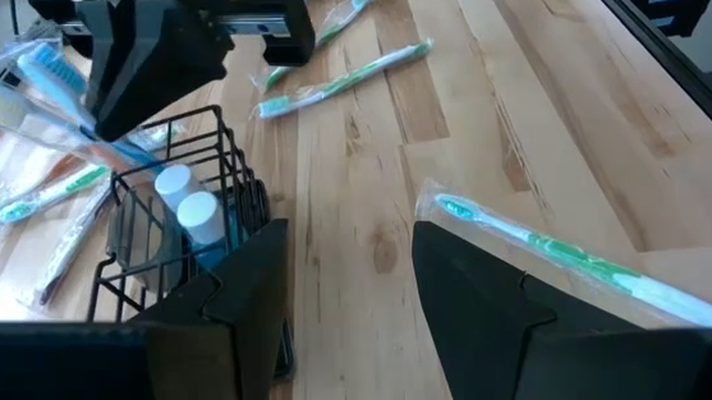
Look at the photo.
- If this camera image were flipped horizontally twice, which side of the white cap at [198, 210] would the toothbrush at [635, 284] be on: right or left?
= right
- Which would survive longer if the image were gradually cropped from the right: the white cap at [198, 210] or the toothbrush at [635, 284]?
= the white cap
